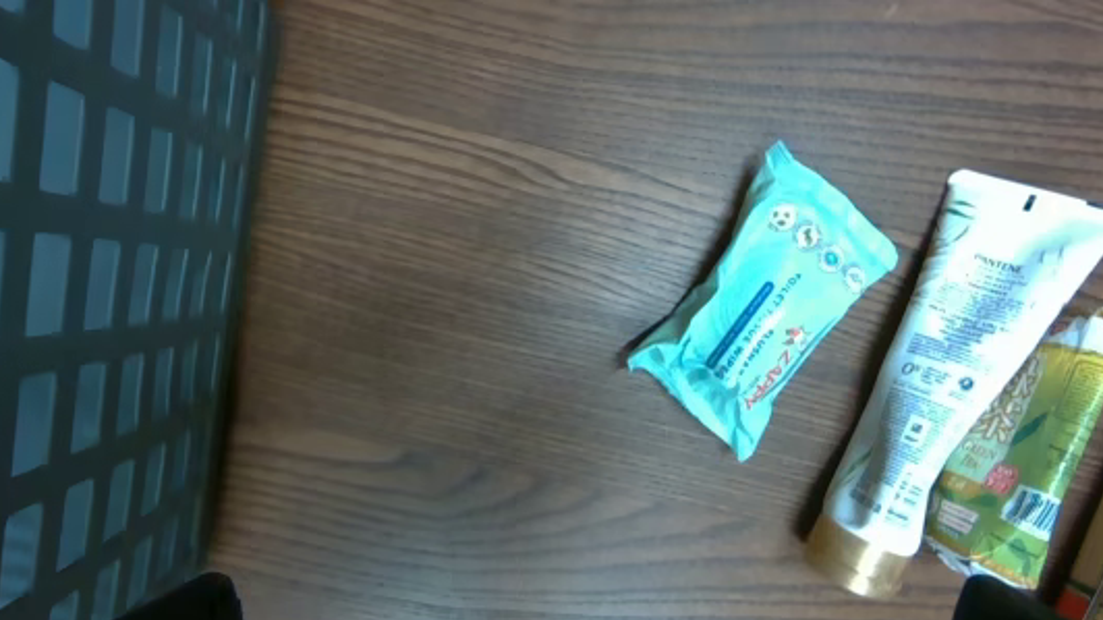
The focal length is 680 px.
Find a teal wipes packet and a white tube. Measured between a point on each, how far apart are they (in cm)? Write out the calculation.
Teal wipes packet: at (741, 332), depth ≈ 31.2 cm
White tube: at (1023, 241), depth ≈ 31.7 cm
Gap across the image ≈ 14.3 cm
Depth gap = 31.7 - 31.2 = 0.5 cm
Distance = √(gap across the image² + depth gap²) = √(14.3² + 0.5²) = 14.3 cm
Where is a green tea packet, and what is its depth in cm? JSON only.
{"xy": [1000, 490], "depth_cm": 31.6}
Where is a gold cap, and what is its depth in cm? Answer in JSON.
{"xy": [857, 562], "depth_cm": 31.7}
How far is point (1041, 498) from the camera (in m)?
0.30
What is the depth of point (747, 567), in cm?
36.2
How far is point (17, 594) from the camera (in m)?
0.18
